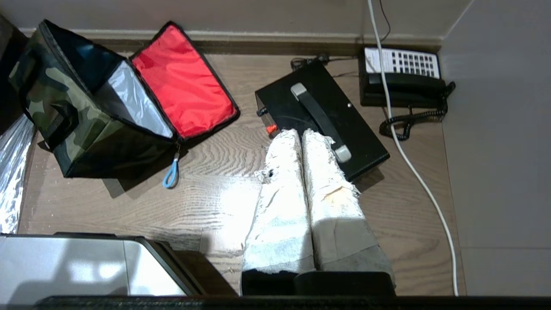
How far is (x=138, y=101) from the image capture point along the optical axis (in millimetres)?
715

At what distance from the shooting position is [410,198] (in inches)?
25.64

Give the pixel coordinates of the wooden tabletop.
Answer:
(223,202)

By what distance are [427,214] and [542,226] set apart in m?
0.227

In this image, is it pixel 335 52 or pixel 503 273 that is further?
pixel 335 52

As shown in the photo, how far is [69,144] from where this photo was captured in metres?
0.527

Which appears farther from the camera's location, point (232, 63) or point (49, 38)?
point (232, 63)

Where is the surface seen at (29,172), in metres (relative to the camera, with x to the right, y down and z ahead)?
(-0.640, 0.040, 0.714)

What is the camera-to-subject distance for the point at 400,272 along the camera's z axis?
609mm

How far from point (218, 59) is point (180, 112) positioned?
198 millimetres

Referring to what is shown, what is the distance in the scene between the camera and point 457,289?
0.592 meters

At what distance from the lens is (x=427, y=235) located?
0.627m

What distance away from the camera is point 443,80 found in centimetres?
68.0

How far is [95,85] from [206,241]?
495 millimetres

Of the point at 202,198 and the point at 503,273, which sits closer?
the point at 503,273

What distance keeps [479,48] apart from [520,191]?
0.312 meters

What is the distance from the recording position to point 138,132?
565mm

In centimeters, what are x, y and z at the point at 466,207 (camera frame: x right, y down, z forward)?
(41.7, 11.0, 59.5)
